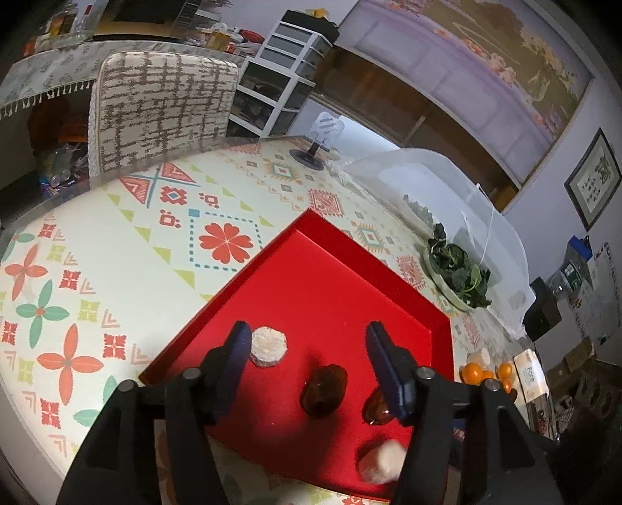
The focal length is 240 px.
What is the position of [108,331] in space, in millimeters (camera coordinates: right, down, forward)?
(-131, 45, 110)

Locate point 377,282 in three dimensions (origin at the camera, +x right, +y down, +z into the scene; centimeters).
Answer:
(8.2, 2.4, 27.9)

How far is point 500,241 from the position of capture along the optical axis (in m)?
0.51

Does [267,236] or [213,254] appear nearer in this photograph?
[213,254]

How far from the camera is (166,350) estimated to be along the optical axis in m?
0.10

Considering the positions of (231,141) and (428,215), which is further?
(428,215)

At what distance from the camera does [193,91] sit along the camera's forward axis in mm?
378

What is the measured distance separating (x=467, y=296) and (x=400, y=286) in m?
0.24

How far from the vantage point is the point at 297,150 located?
486mm

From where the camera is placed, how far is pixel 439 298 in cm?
37.5

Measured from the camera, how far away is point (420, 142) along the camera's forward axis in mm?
1283

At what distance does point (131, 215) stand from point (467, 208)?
2.291 ft

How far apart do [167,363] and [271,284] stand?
0.12m

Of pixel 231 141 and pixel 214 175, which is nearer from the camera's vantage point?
pixel 214 175

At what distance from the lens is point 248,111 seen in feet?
3.96

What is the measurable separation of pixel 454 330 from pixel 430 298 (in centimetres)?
7.1

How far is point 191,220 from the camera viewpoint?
211mm

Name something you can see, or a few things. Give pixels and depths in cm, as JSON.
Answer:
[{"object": "wrinkled dark brown date", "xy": [325, 390], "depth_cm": 14.0}, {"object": "glossy reddish date", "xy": [375, 404], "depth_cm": 15.7}, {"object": "patterned tablecloth", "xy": [117, 233], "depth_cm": 15.5}, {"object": "shallow red rectangular tray", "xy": [334, 249], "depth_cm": 27.7}]
